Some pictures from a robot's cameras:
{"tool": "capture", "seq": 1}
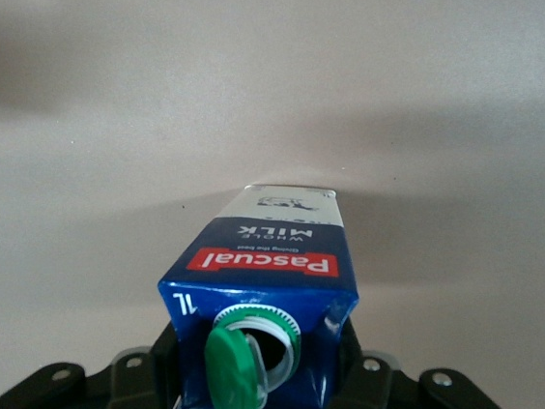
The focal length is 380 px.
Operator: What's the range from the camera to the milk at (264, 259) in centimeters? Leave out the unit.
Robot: 14.5
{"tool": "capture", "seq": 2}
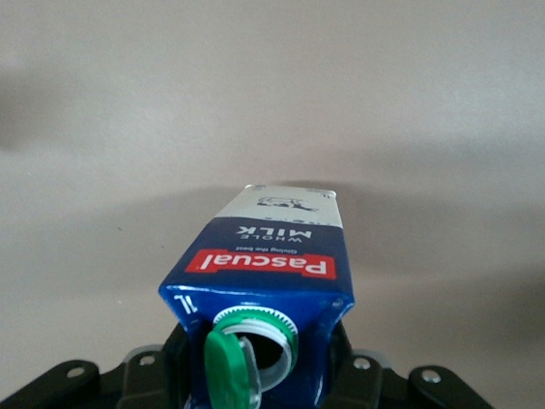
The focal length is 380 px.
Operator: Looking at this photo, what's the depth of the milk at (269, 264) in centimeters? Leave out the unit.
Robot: 14.4
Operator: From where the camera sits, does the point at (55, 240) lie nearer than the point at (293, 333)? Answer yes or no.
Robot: no
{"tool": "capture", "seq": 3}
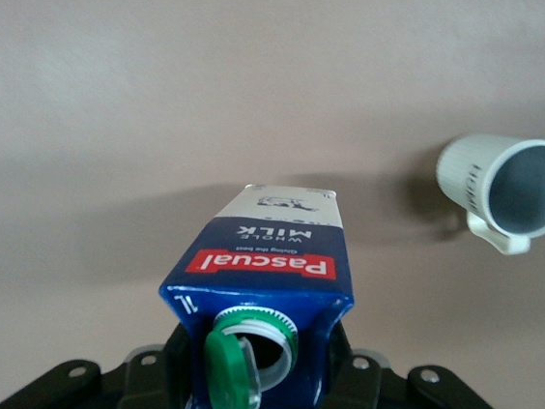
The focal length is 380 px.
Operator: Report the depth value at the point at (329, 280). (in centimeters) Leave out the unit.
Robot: 13.3
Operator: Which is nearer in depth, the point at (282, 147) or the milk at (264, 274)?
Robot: milk at (264, 274)
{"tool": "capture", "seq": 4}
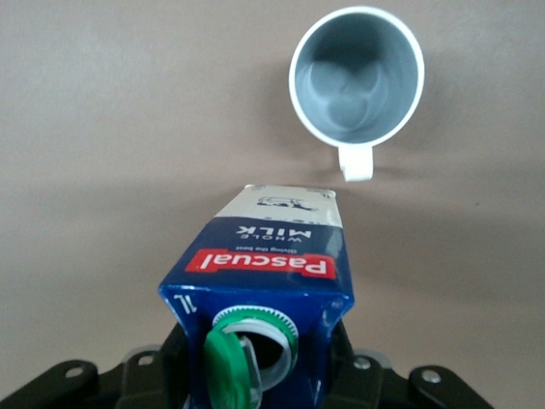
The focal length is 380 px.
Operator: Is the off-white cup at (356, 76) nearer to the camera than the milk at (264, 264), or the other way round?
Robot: milk
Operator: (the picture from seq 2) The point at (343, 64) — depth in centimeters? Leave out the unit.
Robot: 37.0
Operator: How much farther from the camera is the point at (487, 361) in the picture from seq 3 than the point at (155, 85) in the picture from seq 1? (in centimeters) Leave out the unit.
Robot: 16.5
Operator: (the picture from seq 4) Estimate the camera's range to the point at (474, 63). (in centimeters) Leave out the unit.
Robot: 29.6
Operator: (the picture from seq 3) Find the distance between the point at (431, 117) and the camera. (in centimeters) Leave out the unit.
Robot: 37.6
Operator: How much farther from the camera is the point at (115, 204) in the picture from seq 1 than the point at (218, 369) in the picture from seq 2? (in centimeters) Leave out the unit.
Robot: 20.5
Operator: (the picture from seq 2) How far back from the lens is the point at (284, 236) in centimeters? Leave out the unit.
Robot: 17.7
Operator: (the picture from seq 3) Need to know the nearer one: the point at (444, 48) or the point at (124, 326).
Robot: point at (444, 48)
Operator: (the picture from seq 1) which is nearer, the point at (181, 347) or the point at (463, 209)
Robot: point at (181, 347)
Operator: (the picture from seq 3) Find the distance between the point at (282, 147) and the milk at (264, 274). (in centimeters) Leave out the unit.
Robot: 26.2
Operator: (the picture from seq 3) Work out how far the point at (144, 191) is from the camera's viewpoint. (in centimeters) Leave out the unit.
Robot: 39.6
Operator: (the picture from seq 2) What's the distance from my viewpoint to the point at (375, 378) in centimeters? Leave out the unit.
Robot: 10.7
